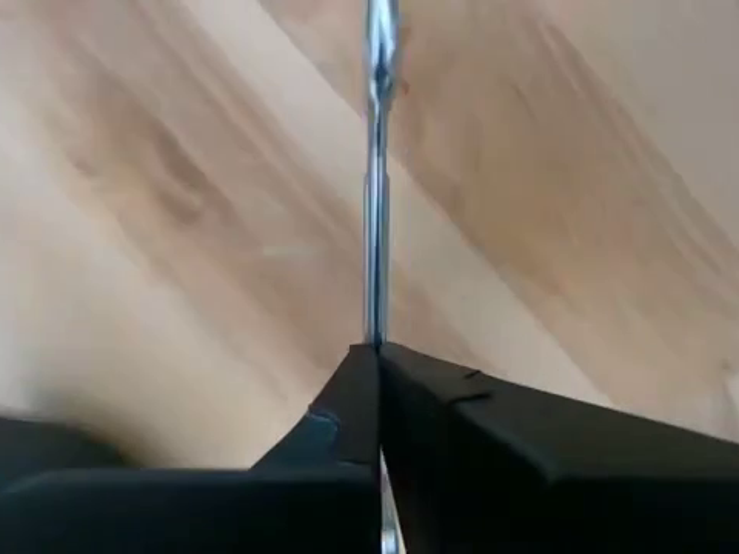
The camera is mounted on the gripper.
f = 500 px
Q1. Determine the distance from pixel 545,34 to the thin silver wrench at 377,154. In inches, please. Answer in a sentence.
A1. The Euclidean distance from pixel 545,34 to the thin silver wrench at 377,154 measures 1.8 inches.

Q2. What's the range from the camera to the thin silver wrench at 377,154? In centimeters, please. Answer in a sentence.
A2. The depth of the thin silver wrench at 377,154 is 13.0 centimeters.

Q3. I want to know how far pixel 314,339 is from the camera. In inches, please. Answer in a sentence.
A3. Pixel 314,339 has a depth from the camera of 6.2 inches.

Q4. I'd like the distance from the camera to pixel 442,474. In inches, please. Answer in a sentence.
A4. From where the picture was taken, pixel 442,474 is about 2.7 inches away.

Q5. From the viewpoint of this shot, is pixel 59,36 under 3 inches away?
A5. No.

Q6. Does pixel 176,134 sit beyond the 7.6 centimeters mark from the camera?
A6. Yes.

